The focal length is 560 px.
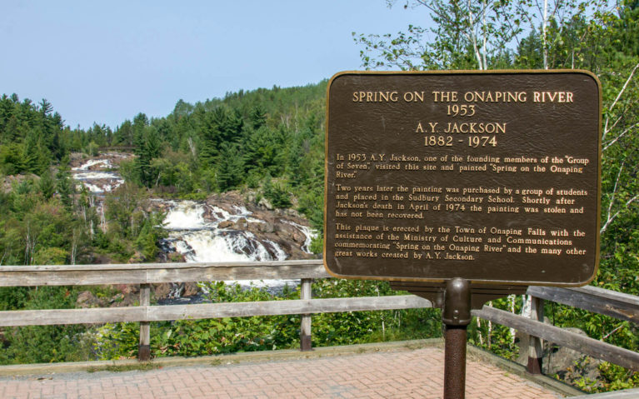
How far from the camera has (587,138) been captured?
3.68 metres

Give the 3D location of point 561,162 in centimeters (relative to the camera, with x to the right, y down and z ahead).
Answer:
(159, -24, 368)

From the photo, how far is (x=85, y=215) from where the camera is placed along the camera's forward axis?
6850 cm

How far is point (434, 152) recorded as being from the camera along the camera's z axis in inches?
152

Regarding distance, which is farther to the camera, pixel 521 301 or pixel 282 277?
pixel 521 301

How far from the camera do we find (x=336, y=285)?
859 centimetres

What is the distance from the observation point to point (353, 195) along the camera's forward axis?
13.0 feet

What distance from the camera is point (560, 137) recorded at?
145 inches

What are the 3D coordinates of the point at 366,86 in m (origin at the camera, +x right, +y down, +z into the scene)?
(0.33, -0.79, 3.93)

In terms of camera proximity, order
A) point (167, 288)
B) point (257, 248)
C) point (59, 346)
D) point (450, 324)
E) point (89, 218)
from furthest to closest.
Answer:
1. point (89, 218)
2. point (257, 248)
3. point (167, 288)
4. point (59, 346)
5. point (450, 324)

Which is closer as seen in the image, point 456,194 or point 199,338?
point 456,194

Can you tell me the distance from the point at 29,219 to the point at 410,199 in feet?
209

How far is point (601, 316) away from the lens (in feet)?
25.4

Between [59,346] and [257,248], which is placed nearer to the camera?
[59,346]

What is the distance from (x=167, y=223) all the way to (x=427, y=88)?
182 feet

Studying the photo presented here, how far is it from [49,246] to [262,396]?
59.1 meters

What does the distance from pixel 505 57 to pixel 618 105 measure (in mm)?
3900

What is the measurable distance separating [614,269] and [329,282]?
18.9ft

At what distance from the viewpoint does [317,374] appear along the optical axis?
6176 millimetres

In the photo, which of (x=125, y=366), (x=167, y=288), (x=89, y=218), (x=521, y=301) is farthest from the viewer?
(x=89, y=218)

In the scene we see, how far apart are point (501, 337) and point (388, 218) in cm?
511

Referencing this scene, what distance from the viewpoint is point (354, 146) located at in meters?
3.92

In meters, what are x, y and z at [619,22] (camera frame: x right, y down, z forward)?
(5.33, -3.14, 10.00)
